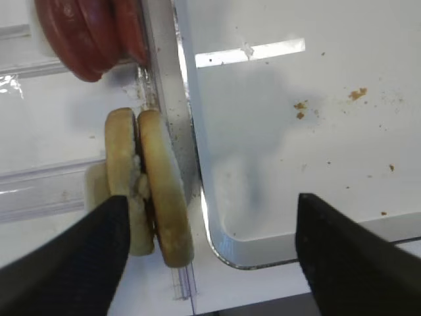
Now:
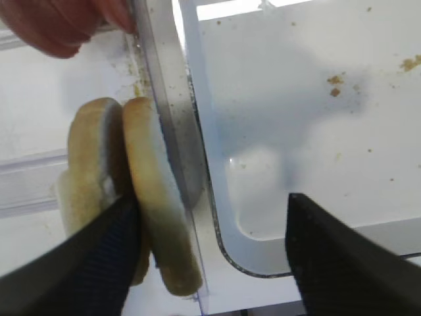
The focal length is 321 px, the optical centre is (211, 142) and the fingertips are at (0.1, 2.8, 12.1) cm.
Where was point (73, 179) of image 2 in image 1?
[110, 155]
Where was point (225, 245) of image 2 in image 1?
[214, 241]
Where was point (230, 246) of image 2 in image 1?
[217, 242]
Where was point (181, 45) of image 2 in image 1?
[182, 74]
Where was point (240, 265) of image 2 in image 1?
[225, 258]
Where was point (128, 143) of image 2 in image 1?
[144, 136]
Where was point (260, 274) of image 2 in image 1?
[242, 266]
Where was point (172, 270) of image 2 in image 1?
[171, 231]
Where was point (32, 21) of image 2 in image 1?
[75, 52]
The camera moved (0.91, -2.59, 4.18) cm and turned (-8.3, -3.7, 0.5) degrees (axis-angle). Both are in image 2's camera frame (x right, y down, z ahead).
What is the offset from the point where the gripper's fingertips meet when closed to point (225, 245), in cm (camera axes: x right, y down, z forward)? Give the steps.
In image 1: (214, 241)
Lens distortion: small
Corrected for the turn = (214, 241) rotated by (8.3, 3.7, -0.5) degrees = (235, 192)
Parallax in y = 192 - 245 = -53 px
Pixels from centre = 192 - 142 = 50 px
Depth = (focal length · move down - pixels from centre · move ahead) / parallax = (321 · (-2.59) - 50 · 4.18) / (-53) = (-831.39 - 209) / (-53) = -1040.39 / (-53) = 19.6 cm
Right of the camera = (x - centre x) · depth / focal length = (225 - 211) · 19.6 / 321 = 0.9 cm
Down from the camera = (y - centre y) · depth / focal length = (245 - 142) · 19.6 / 321 = 6.3 cm
Offset = (right, down, depth) - fingertips = (0.9, 6.3, 19.6) - (0.1, 2.8, 12.1) = (0.8, 3.5, 7.5) cm
If I closed now, would that point be between the fingertips? no
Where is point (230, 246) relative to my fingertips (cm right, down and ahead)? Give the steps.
In image 1: (217, 242)
Lens distortion: small
Corrected for the turn = (217, 242) rotated by (8.3, 3.7, -0.5) degrees = (238, 193)
Parallax in y = 193 - 246 = -53 px
Pixels from centre = 193 - 142 = 51 px
Depth = (focal length · move down - pixels from centre · move ahead) / parallax = (321 · (-2.59) - 51 · 4.18) / (-53) = (-831.39 - 213.18) / (-53) = -1044.57 / (-53) = 19.7 cm
Right of the camera = (x - centre x) · depth / focal length = (230 - 211) · 19.7 / 321 = 1.2 cm
Down from the camera = (y - centre y) · depth / focal length = (246 - 142) · 19.7 / 321 = 6.4 cm
Offset = (right, down, depth) - fingertips = (1.2, 6.4, 19.7) - (0.1, 2.8, 12.1) = (1.1, 3.6, 7.6) cm
If I closed now, would that point be between the fingertips? no
